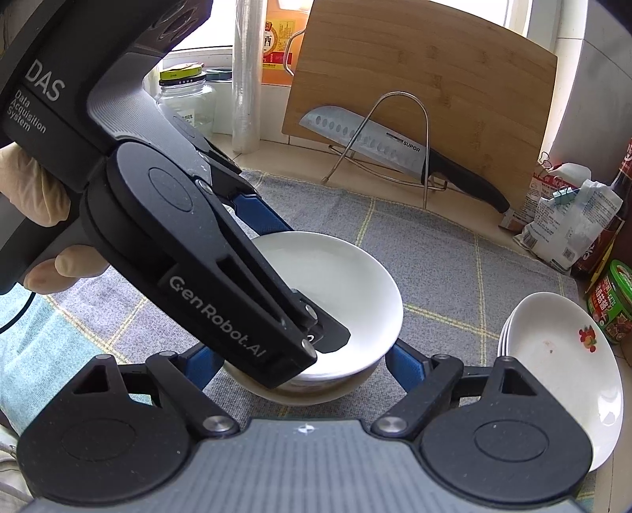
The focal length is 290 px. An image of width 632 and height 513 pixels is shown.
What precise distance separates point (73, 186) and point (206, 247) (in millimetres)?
47

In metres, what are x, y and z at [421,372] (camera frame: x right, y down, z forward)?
(0.043, 0.038, 0.100)

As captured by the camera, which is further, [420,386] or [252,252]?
[252,252]

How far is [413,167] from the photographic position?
344mm

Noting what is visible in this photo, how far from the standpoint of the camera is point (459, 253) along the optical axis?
1.050 feet

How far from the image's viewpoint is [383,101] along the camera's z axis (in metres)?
0.322

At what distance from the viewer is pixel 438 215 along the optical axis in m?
0.351

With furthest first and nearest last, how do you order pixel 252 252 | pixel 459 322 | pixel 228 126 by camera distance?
1. pixel 228 126
2. pixel 459 322
3. pixel 252 252

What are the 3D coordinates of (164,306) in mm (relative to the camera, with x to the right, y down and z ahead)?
(-36, 9, 69)

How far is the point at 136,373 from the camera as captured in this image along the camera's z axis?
7.9 centimetres

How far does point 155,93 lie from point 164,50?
0.462m

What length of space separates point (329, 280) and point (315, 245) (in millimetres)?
23

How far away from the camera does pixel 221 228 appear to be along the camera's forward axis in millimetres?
99

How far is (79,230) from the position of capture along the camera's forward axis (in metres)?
0.094

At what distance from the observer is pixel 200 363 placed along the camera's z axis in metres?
0.109

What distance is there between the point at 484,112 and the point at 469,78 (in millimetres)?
49

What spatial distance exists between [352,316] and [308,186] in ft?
0.830

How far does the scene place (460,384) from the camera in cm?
8.5

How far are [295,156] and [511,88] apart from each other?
0.352 m

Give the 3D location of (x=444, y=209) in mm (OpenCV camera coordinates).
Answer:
(198, -89, 385)

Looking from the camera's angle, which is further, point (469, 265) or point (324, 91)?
point (324, 91)

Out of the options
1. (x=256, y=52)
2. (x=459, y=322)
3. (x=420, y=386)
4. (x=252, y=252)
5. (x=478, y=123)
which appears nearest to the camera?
(x=420, y=386)

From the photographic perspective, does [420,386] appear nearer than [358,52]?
Yes
